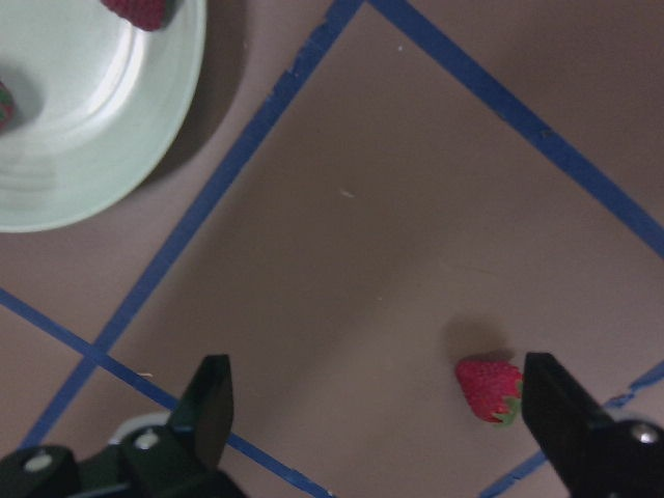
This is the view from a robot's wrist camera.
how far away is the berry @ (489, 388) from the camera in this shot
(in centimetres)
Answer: Roughly 23.4 cm from the viewpoint.
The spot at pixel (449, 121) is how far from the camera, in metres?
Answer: Roughly 0.209 m.
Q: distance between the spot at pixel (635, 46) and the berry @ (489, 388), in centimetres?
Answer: They're about 16.1 cm apart.
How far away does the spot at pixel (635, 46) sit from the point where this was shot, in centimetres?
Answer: It's about 19.3 cm away.
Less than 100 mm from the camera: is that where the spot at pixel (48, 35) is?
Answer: no
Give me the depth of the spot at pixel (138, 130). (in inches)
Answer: Somewhere near 8.1 in.
